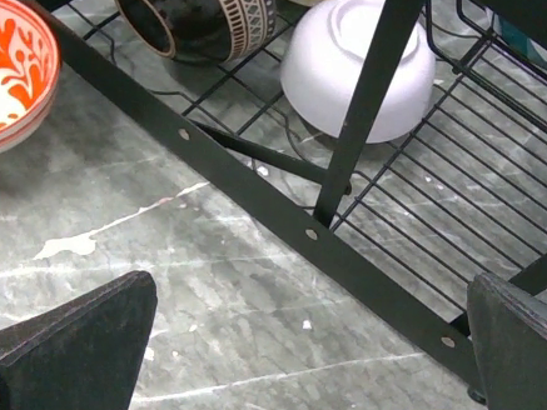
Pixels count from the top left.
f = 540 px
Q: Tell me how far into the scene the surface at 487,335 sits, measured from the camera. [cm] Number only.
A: 12.5
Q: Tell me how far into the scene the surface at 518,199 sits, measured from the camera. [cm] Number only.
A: 39.5
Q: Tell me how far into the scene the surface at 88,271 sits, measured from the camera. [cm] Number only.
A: 33.8
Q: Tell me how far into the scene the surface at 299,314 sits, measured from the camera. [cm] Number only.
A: 33.9
